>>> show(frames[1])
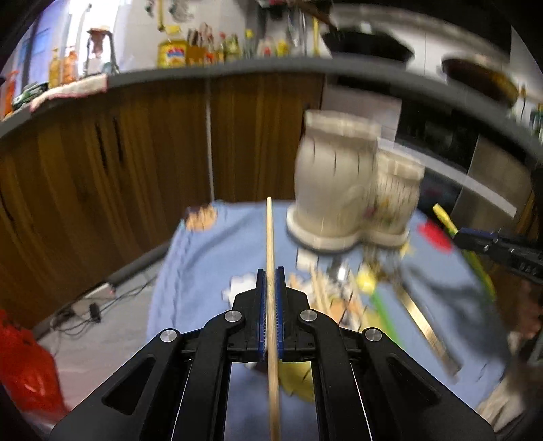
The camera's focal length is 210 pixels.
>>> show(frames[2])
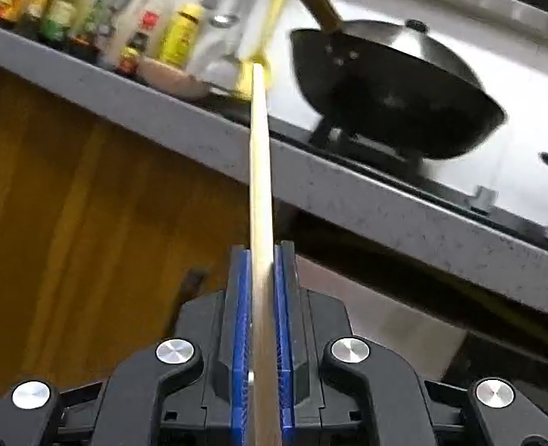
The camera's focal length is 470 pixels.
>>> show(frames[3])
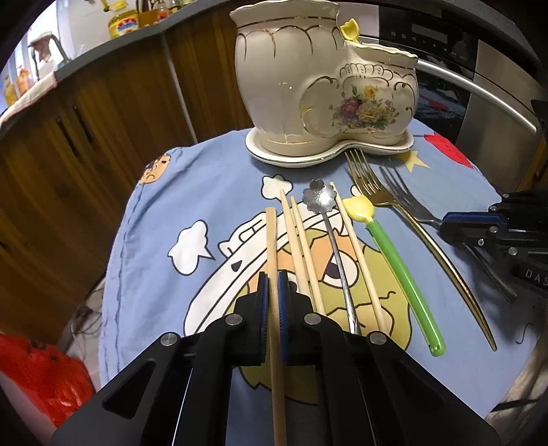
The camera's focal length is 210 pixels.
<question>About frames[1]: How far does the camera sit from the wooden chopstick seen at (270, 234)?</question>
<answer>150 millimetres</answer>
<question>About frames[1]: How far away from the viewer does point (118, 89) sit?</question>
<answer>401 millimetres</answer>
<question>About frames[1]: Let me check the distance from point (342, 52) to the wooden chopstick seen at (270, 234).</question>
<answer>740 millimetres</answer>
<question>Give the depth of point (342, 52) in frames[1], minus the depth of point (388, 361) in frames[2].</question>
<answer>427 millimetres</answer>
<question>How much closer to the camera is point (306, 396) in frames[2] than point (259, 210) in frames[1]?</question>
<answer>226 millimetres</answer>
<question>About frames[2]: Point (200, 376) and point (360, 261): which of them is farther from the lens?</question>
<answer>Point (360, 261)</answer>
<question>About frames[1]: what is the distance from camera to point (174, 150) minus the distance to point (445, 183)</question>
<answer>322 millimetres</answer>
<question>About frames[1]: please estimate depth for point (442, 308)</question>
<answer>175 millimetres</answer>
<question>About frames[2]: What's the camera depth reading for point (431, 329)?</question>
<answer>369 millimetres</answer>
